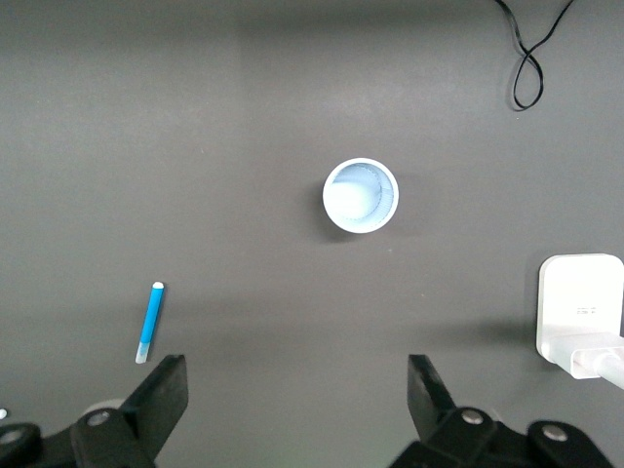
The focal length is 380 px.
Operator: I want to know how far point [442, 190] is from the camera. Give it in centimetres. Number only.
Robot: 54.7
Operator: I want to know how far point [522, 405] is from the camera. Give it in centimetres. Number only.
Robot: 59.8
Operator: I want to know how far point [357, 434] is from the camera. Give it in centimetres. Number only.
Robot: 60.7
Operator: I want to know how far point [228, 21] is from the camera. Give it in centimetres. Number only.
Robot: 51.4
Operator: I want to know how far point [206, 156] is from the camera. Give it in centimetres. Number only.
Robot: 54.1
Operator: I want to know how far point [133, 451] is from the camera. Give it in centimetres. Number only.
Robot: 8.5
